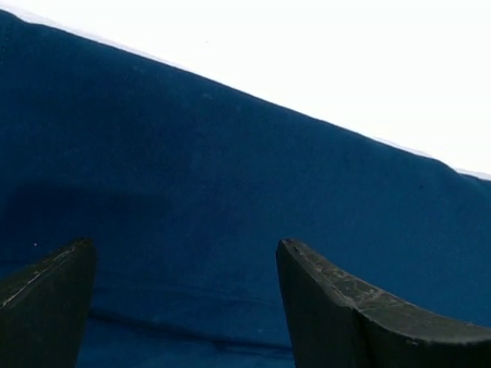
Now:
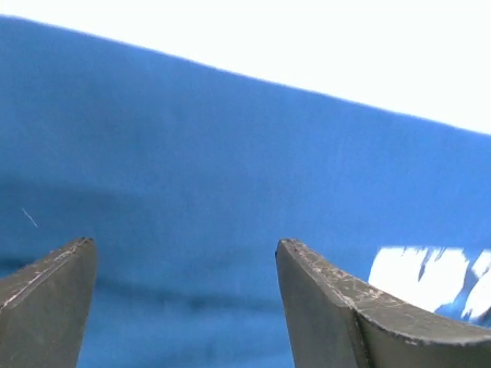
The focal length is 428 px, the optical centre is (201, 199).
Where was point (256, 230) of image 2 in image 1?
hidden
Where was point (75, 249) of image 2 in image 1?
on the gripper
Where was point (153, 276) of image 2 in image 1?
[175, 315]
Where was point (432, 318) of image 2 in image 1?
on the gripper
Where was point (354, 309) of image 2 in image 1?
on the gripper
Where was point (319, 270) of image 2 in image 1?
on the gripper
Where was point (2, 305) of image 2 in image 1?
on the gripper
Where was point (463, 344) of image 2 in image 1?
on the gripper
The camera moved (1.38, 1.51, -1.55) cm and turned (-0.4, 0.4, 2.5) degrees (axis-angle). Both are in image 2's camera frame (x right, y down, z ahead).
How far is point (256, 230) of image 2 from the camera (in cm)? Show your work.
Match in image 1: hidden, so can't triangulate
Depth by eye ≈ 23.5 cm
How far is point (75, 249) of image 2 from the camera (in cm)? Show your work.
Match in image 1: it moves with the camera, so can't triangulate
Depth by eye ≈ 12.9 cm
